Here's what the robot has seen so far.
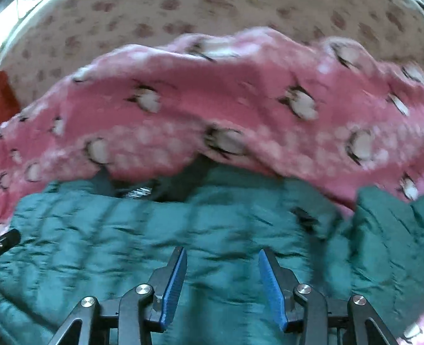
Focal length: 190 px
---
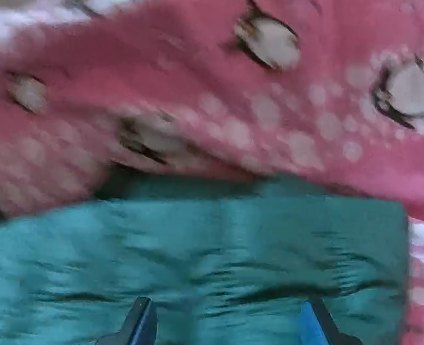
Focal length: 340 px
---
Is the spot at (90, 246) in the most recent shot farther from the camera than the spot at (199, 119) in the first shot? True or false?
False
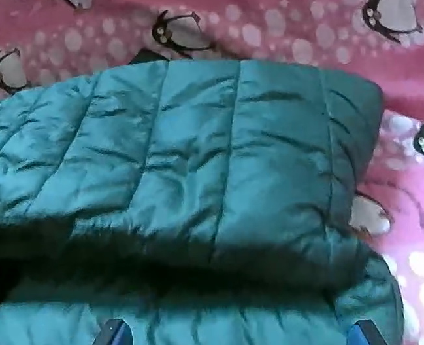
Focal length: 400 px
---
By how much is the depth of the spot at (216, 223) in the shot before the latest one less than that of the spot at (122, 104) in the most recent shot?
9 centimetres
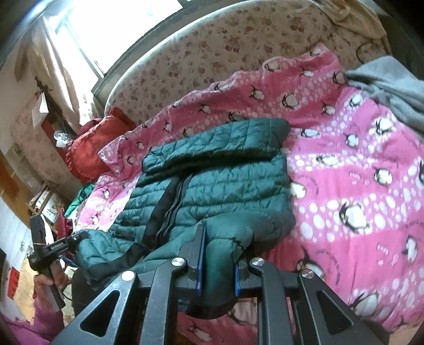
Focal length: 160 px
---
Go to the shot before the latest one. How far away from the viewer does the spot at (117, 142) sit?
22 centimetres
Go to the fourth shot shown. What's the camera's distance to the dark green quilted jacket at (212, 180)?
33 centimetres
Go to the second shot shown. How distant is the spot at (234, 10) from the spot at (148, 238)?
15 centimetres
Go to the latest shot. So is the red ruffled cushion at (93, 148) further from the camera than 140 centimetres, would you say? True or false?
False
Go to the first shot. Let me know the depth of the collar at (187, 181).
22 centimetres
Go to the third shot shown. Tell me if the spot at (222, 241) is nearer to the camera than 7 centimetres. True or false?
False
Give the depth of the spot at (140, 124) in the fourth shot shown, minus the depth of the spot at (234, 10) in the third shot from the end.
52 centimetres
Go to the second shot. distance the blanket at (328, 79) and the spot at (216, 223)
13 centimetres
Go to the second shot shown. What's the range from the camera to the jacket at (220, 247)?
15 centimetres
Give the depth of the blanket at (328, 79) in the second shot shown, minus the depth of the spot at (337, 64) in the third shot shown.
-11 centimetres
